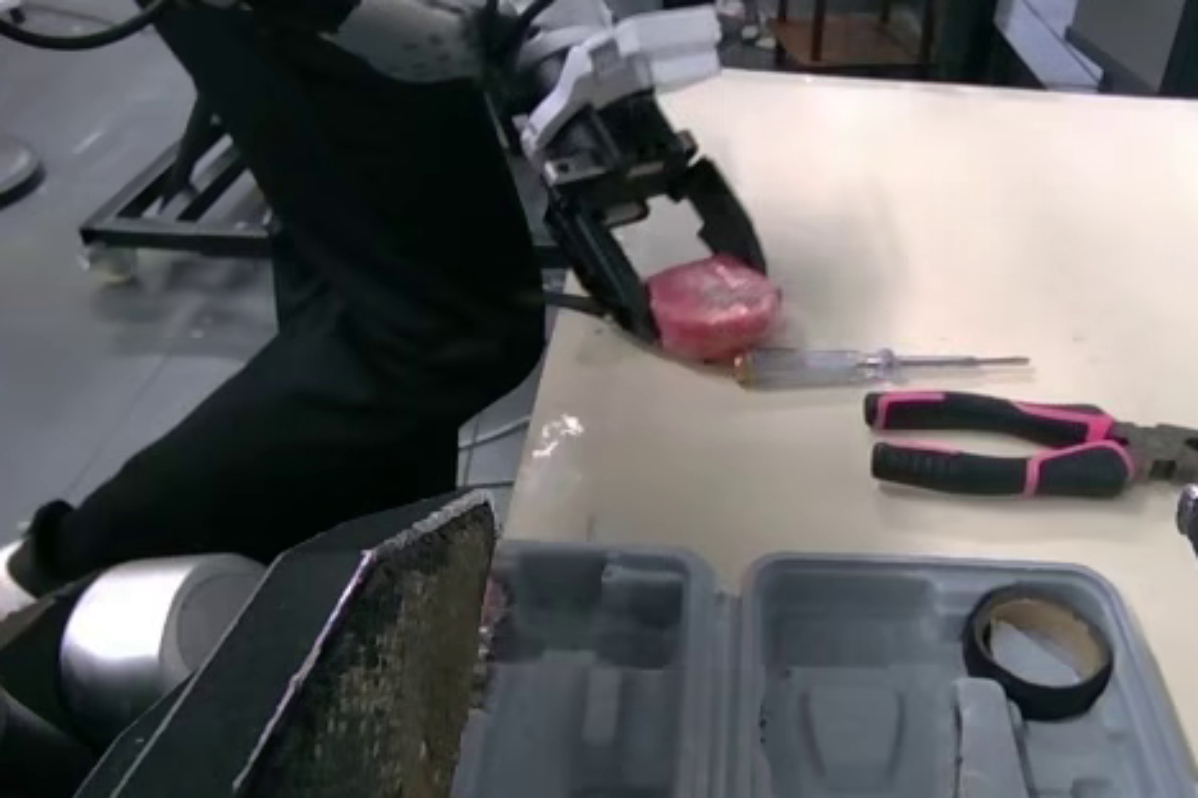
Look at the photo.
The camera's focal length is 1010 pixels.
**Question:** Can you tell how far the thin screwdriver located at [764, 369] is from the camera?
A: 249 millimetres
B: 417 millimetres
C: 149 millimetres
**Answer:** B: 417 millimetres

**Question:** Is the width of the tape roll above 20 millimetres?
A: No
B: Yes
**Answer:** B: Yes

